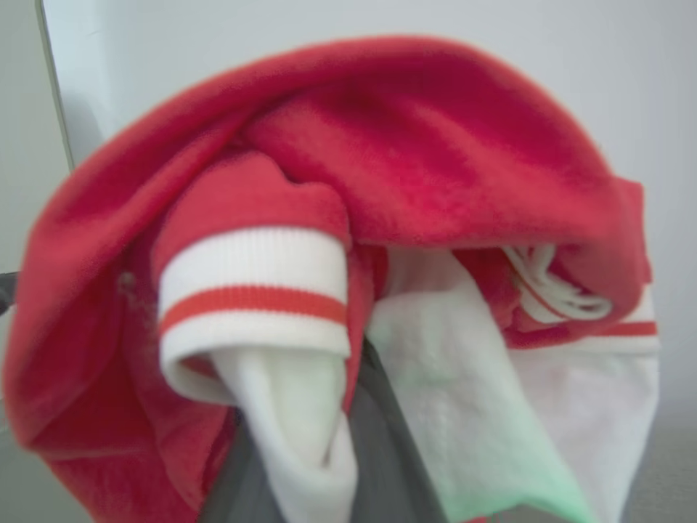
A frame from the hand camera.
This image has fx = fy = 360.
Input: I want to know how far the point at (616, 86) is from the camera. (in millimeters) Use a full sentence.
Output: From the viewpoint of this photo, the point at (616, 86) is 489 millimetres away.
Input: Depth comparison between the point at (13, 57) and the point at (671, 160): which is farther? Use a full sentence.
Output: Of the point at (13, 57) and the point at (671, 160), the more remote from the camera is the point at (13, 57).
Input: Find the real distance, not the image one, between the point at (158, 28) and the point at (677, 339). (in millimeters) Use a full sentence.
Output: Going straight from the point at (158, 28) to the point at (677, 339) covers 1117 millimetres.
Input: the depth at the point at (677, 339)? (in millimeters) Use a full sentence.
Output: The point at (677, 339) lies at roughly 539 millimetres from the camera.
